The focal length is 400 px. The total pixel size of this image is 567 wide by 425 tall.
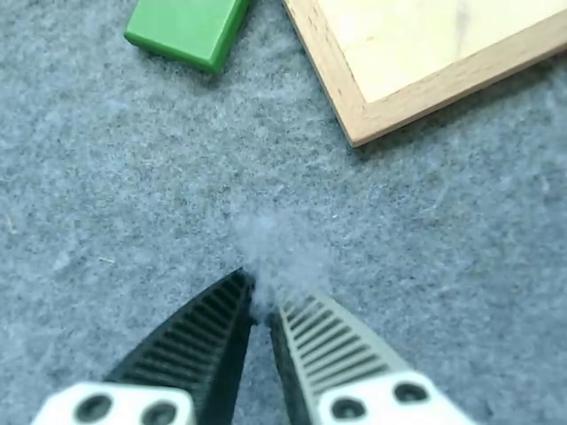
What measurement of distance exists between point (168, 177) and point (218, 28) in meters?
0.052

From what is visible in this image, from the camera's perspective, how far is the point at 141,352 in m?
0.089

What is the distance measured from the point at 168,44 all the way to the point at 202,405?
11.0 cm

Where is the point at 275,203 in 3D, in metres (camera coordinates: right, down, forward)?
(-0.002, -0.003, 0.133)

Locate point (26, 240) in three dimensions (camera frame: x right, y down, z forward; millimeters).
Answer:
(-93, 10, 145)

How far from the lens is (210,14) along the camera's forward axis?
130 millimetres

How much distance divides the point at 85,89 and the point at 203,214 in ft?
0.210

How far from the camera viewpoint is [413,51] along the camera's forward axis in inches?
4.94

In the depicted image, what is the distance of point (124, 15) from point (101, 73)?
0.90 inches

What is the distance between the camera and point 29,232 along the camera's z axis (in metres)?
0.145

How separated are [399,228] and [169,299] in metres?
0.080

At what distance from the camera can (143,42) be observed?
135mm

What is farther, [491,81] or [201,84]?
[201,84]

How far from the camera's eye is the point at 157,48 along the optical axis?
134mm

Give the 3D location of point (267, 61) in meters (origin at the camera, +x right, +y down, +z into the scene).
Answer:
(-0.005, -0.051, 0.136)

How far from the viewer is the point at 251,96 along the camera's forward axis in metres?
0.136

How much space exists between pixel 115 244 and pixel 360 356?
0.307 ft

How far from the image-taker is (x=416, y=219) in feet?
0.413

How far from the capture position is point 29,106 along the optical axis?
14.9cm
